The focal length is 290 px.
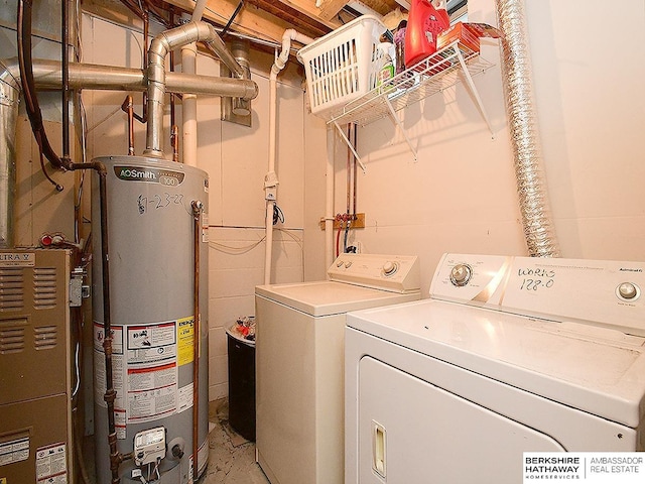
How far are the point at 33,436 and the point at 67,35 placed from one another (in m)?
1.65

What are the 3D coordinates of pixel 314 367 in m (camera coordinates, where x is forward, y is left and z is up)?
(1.11, 0.03, -0.47)

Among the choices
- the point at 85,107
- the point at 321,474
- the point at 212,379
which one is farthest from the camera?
the point at 212,379

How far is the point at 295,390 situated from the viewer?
1218mm

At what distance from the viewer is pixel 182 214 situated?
1.38 meters

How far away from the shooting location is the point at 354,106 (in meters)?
1.65

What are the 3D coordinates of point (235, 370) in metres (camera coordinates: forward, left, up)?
(1.80, 0.53, -0.79)

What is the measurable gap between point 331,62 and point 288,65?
40.9 inches

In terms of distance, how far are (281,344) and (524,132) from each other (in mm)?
1291

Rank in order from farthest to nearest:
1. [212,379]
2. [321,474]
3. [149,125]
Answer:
[212,379]
[149,125]
[321,474]

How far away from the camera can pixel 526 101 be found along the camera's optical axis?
3.61ft

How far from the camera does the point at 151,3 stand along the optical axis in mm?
1853

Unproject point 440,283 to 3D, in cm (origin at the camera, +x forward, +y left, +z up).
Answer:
(122, -49, -17)

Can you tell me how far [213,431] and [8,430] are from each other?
42.9 inches

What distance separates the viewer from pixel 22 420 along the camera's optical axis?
1.07 m

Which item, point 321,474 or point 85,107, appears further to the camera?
point 85,107

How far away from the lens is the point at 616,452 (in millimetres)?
459

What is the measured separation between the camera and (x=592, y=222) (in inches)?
40.8

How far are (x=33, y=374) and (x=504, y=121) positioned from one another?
6.92 feet

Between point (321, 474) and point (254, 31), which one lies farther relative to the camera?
point (254, 31)

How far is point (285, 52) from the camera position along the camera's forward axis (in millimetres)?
2014

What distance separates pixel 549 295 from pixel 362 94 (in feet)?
3.91
